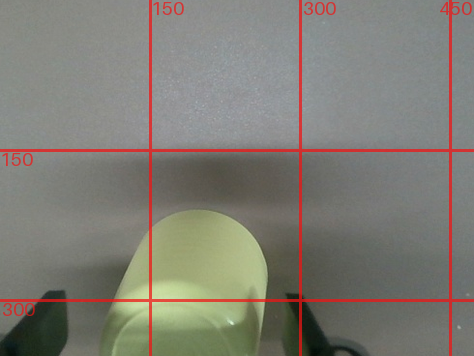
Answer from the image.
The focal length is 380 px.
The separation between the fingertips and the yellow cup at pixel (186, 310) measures 42 millimeters.
